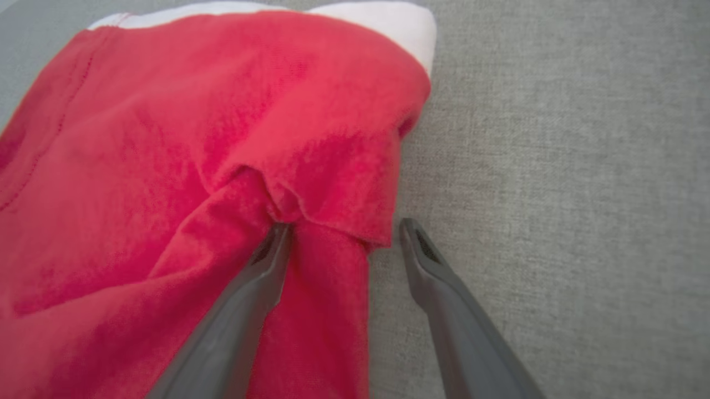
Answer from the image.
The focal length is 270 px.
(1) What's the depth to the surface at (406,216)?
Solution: 9.9 cm
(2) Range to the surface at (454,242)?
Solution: 9.3 cm
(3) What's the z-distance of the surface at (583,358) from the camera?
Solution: 7.8 cm
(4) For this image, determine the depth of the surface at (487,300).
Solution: 8.7 cm
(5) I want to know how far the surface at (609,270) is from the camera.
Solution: 7.9 cm
